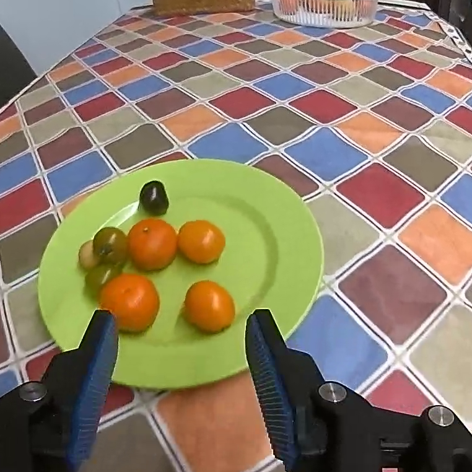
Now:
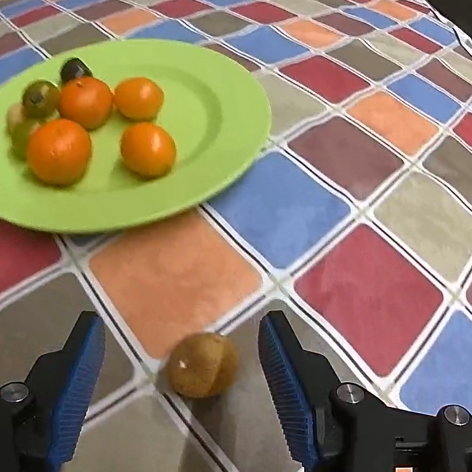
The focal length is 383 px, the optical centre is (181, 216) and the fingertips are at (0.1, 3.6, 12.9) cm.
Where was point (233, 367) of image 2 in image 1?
out of view
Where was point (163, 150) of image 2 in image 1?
[221, 309]
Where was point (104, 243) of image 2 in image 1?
[170, 391]
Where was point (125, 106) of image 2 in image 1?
[188, 251]
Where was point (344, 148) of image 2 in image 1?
[392, 285]
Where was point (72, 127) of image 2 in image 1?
[140, 284]
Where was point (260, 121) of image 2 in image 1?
[313, 266]
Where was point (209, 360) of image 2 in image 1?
out of view
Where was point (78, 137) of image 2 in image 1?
[146, 293]
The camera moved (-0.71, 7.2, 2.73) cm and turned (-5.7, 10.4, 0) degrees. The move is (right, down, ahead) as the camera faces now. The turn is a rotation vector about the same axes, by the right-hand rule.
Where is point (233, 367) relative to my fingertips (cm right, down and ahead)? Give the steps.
Same point in image 1: out of view, so can't triangulate
Estimated depth ≈ 13.8 cm
Right of the camera ≈ 2.0 cm
Down from the camera ≈ 5.8 cm
From the fingertips = (right, down, depth) − fingertips = (2.0, 5.8, 13.8) − (0.1, 3.6, 12.9) = (1.9, 2.2, 0.9) cm
Would the fingertips close on that exact spot? no
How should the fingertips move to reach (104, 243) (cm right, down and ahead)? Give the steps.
Same point in image 1: (170, 391)
Lens distortion: too large to triangulate
Estimated depth ≈ 20.2 cm
Right of the camera = (x − centre x) × depth ÷ focal length = (104 − 181) × 20.2 ÷ 383 = -4.1 cm
Down from the camera = (y − centre y) × depth ÷ focal length = (243 − 216) × 20.2 ÷ 383 = 1.4 cm
From the fingertips = (right, down, depth) − fingertips = (-4.1, 1.4, 20.2) − (0.1, 3.6, 12.9) = (-4.2, -2.2, 7.3) cm
Would the fingertips close on that exact spot? no
